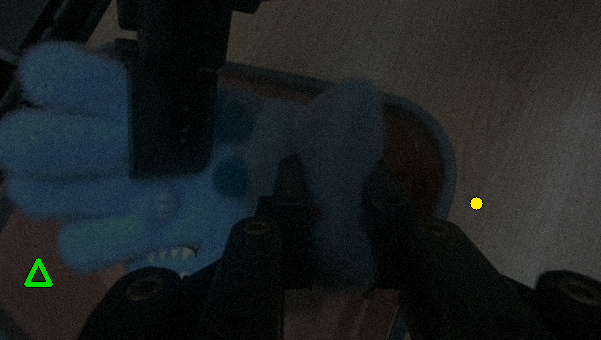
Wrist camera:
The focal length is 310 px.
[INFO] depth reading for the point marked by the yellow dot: 190 millimeters
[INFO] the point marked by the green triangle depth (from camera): 227 millimeters
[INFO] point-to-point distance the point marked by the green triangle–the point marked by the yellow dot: 312 millimeters
